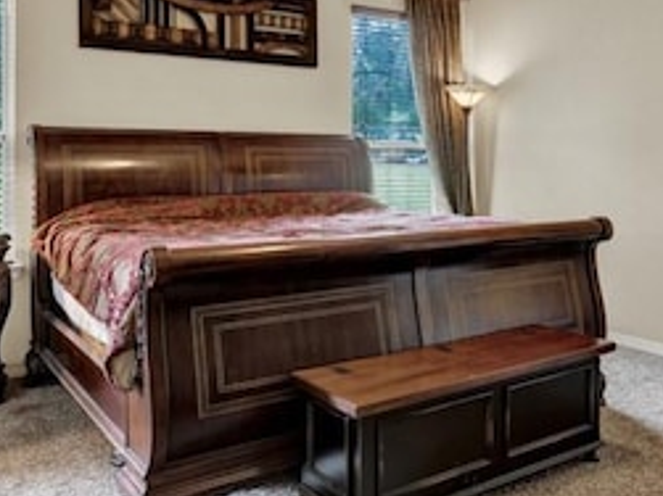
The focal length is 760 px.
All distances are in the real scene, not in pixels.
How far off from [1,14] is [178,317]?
2.81 metres

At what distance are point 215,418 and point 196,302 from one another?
0.36 metres

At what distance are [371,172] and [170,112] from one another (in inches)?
53.7

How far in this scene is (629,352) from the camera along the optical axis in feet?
14.3

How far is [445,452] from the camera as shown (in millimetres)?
2448

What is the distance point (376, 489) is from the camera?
2330 millimetres

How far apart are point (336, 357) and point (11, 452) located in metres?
1.45

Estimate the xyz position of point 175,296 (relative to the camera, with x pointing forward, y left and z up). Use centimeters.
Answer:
(243, 43, -13)

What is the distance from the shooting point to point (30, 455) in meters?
3.33

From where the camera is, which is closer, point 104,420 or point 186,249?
point 186,249

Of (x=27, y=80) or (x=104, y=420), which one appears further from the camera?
(x=27, y=80)

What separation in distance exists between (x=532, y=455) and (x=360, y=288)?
2.71 feet

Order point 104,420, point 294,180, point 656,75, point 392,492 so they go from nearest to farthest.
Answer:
1. point 392,492
2. point 104,420
3. point 656,75
4. point 294,180

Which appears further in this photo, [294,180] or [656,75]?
[294,180]

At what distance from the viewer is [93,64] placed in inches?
182

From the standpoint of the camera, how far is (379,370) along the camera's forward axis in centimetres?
254

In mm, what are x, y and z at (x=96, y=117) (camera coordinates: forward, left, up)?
(4670, 1287, 770)

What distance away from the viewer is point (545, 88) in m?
5.02

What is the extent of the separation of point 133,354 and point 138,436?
256 mm

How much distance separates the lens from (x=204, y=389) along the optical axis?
8.18ft

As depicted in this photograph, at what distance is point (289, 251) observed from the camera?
2.48 metres

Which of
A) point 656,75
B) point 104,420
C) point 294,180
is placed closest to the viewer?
point 104,420

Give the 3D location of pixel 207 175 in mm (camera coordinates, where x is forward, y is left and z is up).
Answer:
(4799, 698, 455)
